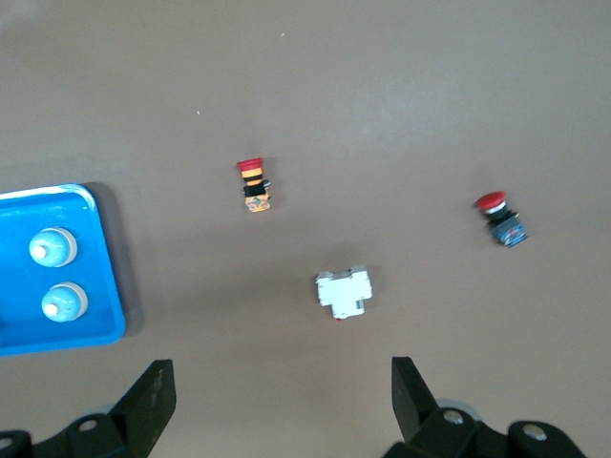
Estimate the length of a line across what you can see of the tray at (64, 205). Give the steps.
Real size ≈ 26.3 cm
Opposite edges: (45, 187), (63, 348)
Size in the image = √((63 - 45)² + (348 - 187)²) = 162 px
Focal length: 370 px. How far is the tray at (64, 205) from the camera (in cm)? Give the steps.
Distance = focal length · real size / size in the image = 370 · 26.3 / 162 = 60.1 cm
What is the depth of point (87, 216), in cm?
58.9
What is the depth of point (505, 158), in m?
0.54
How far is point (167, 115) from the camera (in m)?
0.56
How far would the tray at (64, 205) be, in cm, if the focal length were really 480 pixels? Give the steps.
Distance = focal length · real size / size in the image = 480 · 26.3 / 162 = 77.9 cm
